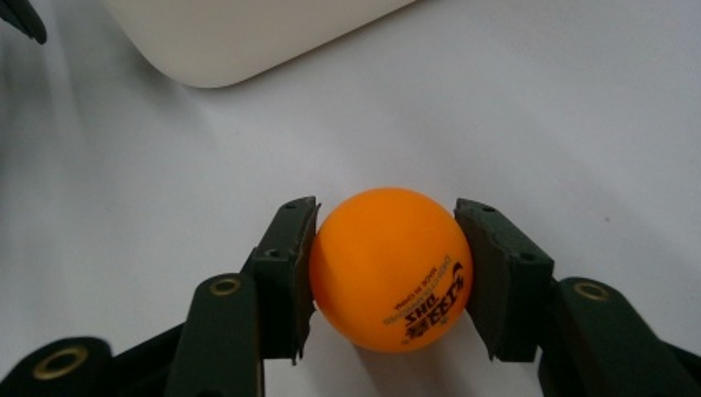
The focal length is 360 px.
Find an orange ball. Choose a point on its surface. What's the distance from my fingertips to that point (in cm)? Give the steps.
Where the fingertips would meet: pixel (378, 219), depth ≈ 11.2 cm
Orange ball: pixel (391, 260), depth ≈ 6.3 cm
Ahead = object depth - fingertip depth = 6.3 - 11.2 = -4.9 cm
Right of the fingertips ≈ -0.2 cm
Down from the fingertips ≈ 0.4 cm
Distance = √(ahead² + right² + down²) = √((-4.9)² + (-0.2)² + 0.4²) = 4.9 cm
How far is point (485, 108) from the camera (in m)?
0.15
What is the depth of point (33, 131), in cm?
16.9
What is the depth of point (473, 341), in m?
0.11
